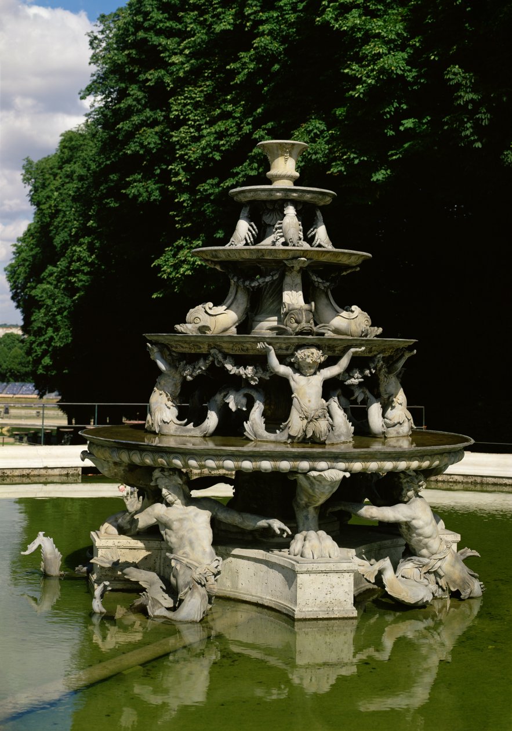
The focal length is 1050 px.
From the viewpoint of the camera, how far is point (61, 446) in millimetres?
21812

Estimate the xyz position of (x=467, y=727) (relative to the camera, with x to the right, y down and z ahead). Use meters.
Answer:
(1.51, 2.59, 7.51)

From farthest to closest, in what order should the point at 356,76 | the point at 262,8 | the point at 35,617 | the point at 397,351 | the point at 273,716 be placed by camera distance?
the point at 262,8
the point at 356,76
the point at 397,351
the point at 35,617
the point at 273,716

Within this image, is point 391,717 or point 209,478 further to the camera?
point 209,478

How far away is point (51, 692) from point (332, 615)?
3270 mm

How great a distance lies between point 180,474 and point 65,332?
97.9 ft

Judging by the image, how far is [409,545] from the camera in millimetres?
11359

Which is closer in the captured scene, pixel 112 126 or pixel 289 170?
pixel 289 170

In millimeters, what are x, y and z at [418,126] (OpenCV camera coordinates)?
(3709, -5450, 23922)

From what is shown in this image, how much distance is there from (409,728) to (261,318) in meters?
6.50

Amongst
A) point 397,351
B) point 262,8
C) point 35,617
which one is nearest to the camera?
point 35,617

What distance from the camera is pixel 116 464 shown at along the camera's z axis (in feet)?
37.9

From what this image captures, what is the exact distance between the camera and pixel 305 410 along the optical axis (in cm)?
1116

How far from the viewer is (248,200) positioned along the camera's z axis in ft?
43.1

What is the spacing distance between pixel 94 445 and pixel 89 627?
95.7 inches

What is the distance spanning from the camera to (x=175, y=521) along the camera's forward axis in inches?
424

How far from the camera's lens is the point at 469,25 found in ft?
76.3

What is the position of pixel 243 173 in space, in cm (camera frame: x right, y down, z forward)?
(-32, -498, 2716)

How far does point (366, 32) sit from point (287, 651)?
19.0 metres

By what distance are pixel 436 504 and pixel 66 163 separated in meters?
34.9

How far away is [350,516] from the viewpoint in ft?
40.9

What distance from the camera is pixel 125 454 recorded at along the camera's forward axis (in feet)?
36.4
